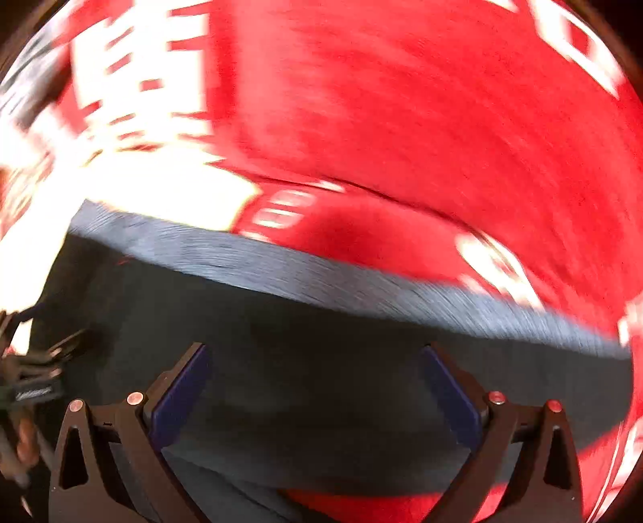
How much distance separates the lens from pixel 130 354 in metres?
0.160

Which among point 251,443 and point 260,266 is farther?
point 260,266

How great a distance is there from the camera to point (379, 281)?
18.9cm

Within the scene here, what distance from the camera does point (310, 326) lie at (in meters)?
0.172

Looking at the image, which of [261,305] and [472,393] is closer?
[472,393]

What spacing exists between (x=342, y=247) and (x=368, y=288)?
4.2 cm

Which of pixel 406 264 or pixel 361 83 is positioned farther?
pixel 406 264

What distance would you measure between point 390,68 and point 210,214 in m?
0.204

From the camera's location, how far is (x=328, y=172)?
0.670 ft

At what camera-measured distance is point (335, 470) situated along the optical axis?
0.123 meters

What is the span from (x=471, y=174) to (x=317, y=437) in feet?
0.684

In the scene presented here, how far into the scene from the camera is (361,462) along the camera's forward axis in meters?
0.126

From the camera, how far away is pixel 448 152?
13.7 centimetres

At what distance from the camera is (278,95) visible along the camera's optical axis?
16.0cm

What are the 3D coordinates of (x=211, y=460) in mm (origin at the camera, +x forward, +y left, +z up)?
(124, 72, -129)

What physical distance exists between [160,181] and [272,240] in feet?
0.616

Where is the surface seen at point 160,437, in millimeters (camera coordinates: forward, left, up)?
(58, 53, -56)

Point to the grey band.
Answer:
[322, 274]
